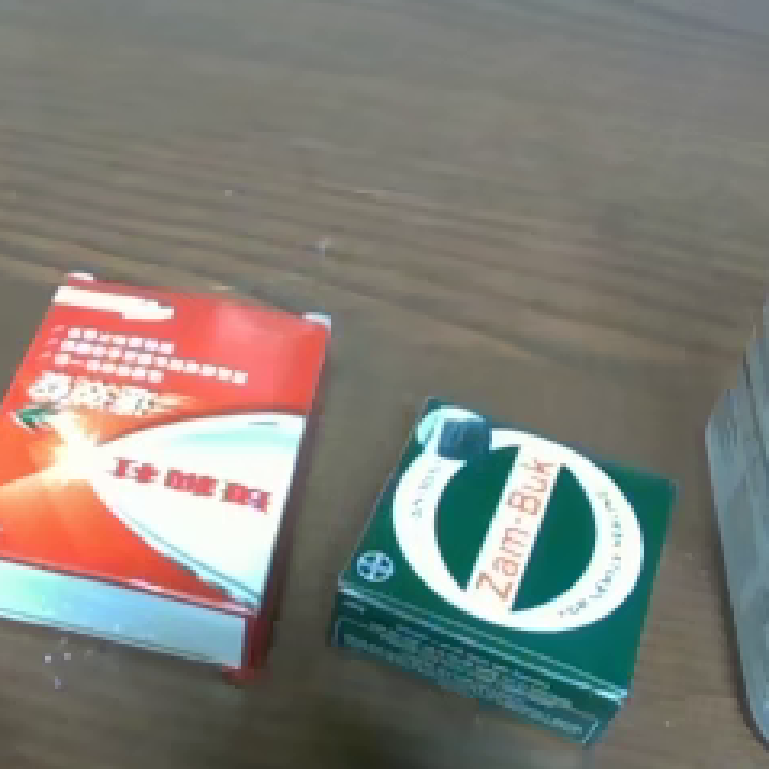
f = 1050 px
**Please work out how wide the dark green ointment box at x=503, y=558 is.
A) 4.0 cm B) 6.1 cm C) 9.1 cm**
B

**How far from the camera would you say the dark green ointment box at x=503, y=558 is?
A) 22.7 cm B) 37.2 cm C) 13.8 cm D) 61.1 cm**
A

**How far apart, point to point, are the red box at x=111, y=532 and the dark green ointment box at x=503, y=558?
A) 29.0 cm B) 53.5 cm C) 15.7 cm D) 8.5 cm**
D

